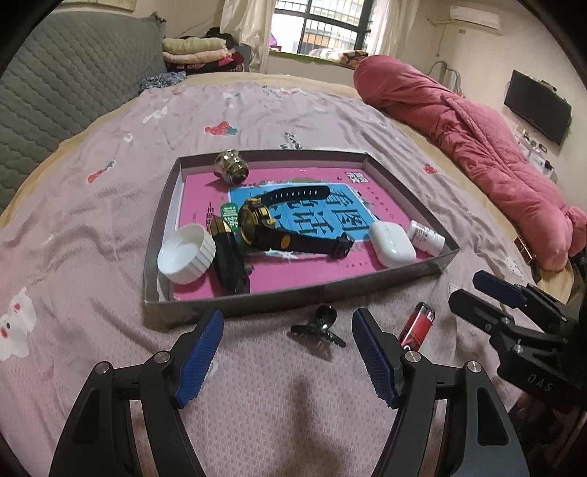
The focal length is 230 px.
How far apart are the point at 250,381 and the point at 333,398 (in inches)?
2.39

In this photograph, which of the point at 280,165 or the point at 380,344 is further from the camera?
the point at 280,165

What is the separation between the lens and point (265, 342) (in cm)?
15.7

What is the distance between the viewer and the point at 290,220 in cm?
24.2

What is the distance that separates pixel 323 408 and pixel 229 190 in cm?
25.4

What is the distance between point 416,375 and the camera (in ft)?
0.201

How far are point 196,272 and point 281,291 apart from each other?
6.6cm

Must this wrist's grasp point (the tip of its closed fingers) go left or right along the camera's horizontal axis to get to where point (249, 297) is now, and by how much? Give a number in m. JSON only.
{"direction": "left", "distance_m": 0.026}

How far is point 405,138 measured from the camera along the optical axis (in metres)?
0.568

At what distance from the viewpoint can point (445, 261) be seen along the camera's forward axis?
0.205 metres

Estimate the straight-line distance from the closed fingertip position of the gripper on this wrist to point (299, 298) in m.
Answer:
0.031

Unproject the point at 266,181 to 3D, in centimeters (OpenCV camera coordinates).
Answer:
(-3.2, -9.4, 29.4)

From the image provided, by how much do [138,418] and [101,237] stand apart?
19.1cm

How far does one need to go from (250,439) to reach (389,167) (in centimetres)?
46.9

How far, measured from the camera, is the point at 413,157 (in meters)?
0.470

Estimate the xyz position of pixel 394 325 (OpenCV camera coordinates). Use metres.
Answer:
(0.095, 0.067, 0.183)

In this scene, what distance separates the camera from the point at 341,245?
20.3cm

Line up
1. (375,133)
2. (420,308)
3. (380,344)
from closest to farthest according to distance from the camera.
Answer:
(380,344)
(420,308)
(375,133)

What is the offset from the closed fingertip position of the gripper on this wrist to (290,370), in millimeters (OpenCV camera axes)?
(0, 51, 17)

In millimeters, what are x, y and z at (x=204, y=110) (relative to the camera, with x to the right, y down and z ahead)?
(-223, -369, 479)

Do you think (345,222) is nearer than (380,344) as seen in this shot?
No

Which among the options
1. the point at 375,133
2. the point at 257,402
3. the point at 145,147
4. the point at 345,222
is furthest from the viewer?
the point at 375,133

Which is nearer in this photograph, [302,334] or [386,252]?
[302,334]

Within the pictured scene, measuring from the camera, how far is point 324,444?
0.355 feet

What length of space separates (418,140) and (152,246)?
878 mm

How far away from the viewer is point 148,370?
2.41 inches

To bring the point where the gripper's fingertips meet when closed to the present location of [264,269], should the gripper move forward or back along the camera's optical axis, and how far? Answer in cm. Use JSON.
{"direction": "forward", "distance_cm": 6.5}
